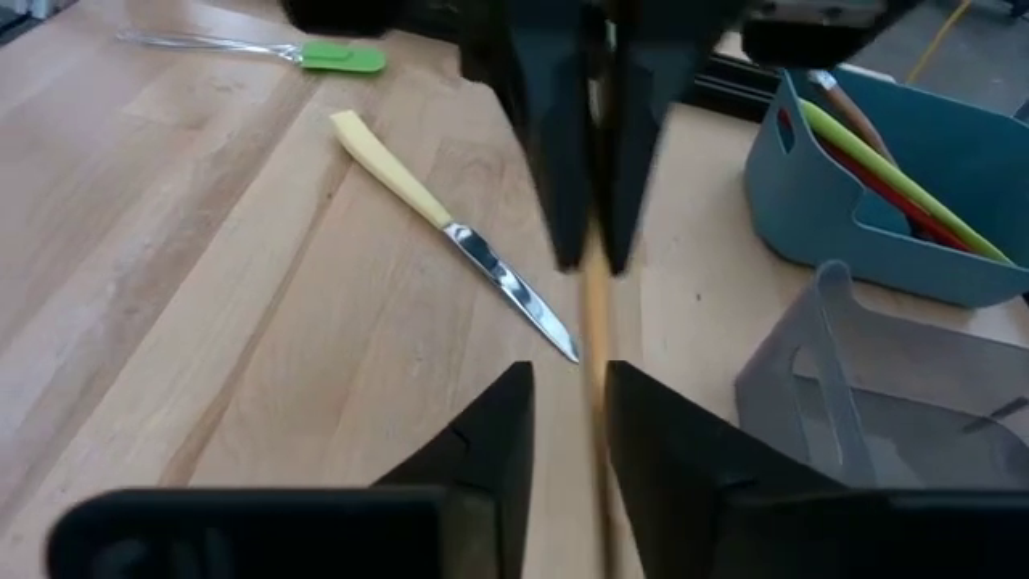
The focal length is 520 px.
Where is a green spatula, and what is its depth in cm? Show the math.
Pixel: (319, 55)
Endpoints: (143, 44), (385, 59)
Size in the image = √((385 - 143)² + (59 - 44)²) = 242 px
Real size ≈ 16.3 cm
Distance from the camera = focal length × real size / size in the image = 520 × 16.3 / 242 = 35.0 cm
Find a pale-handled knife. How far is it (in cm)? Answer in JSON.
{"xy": [365, 150], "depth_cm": 31.8}
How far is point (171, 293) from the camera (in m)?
0.246
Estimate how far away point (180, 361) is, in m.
0.227
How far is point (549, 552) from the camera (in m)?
0.209
